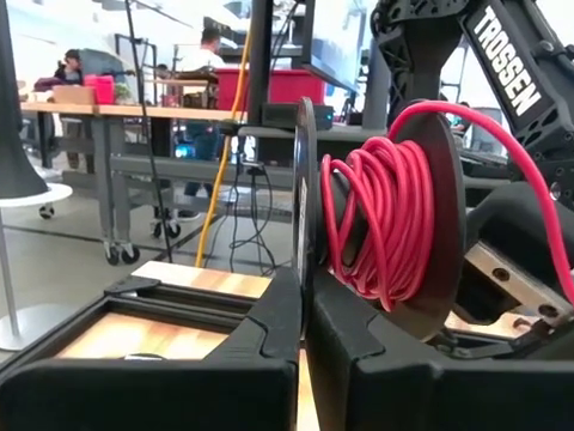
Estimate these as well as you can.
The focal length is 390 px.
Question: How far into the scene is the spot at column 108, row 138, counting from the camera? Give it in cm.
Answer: The camera is 224.8 cm from the spot at column 108, row 138.

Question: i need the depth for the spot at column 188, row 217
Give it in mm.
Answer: Its depth is about 3193 mm.

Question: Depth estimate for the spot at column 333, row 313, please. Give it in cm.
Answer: Depth: 7.5 cm.

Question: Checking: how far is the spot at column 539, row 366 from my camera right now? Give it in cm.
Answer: It's 3.6 cm away.

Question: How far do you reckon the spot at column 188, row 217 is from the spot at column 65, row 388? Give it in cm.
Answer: The distance is about 326.3 cm.

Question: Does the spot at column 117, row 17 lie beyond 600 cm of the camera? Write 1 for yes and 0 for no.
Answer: 0

